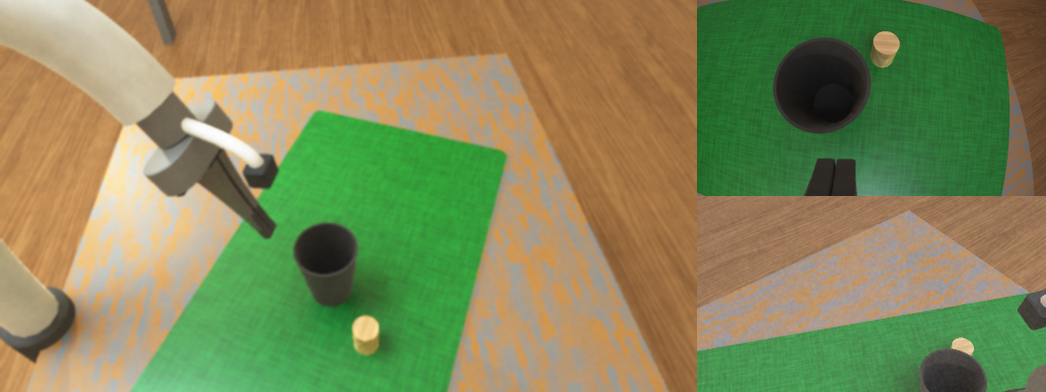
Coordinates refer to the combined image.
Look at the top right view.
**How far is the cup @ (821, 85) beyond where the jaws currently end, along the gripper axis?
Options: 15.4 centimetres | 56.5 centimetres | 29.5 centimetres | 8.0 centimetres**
15.4 centimetres

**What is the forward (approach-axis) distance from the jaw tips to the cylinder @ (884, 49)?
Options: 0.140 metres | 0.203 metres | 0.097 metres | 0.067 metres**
0.140 metres

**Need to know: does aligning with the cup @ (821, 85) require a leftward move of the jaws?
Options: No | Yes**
Yes

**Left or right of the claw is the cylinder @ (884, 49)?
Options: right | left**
right

